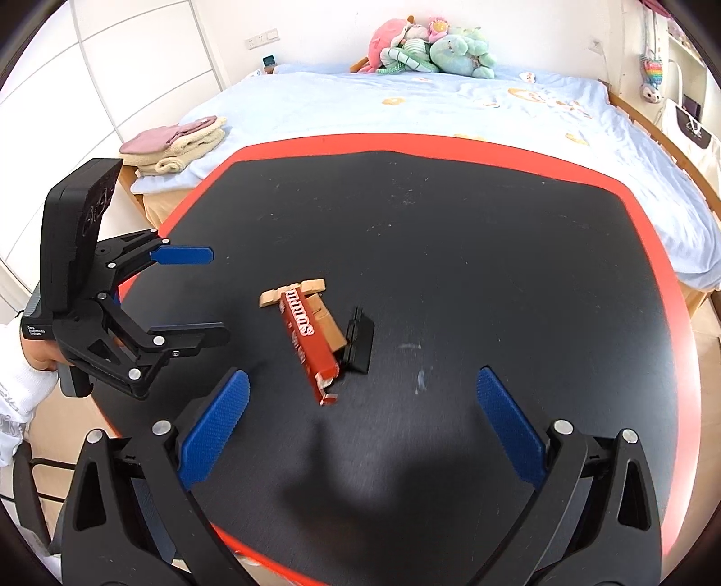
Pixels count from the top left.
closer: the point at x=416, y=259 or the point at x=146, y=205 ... the point at x=416, y=259
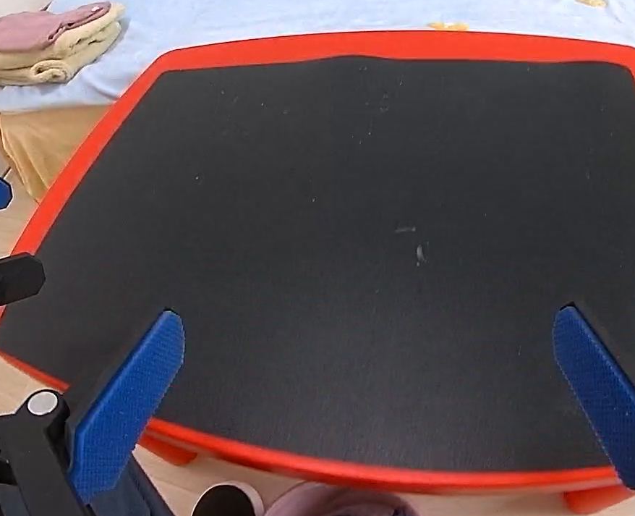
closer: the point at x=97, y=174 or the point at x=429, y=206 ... the point at x=429, y=206
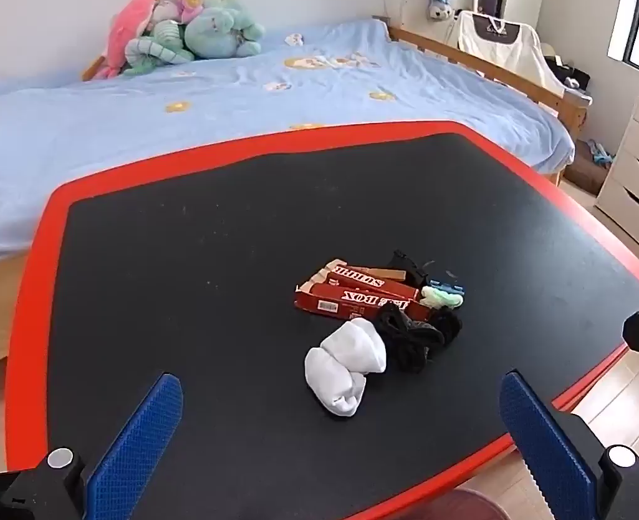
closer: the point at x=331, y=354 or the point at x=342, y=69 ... the point at x=331, y=354
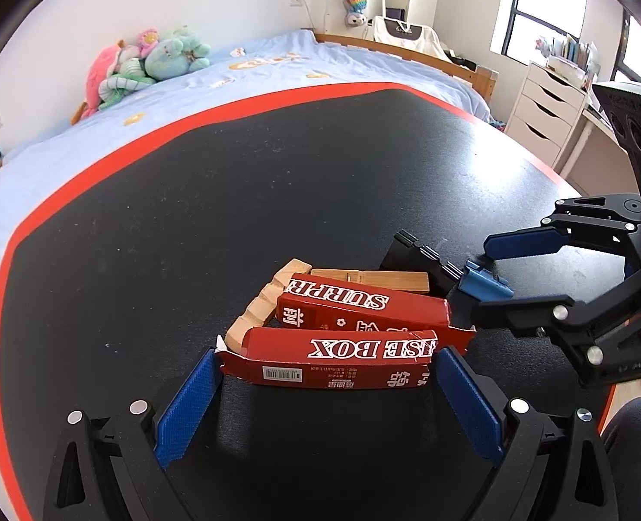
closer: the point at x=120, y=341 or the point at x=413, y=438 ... the point at x=413, y=438
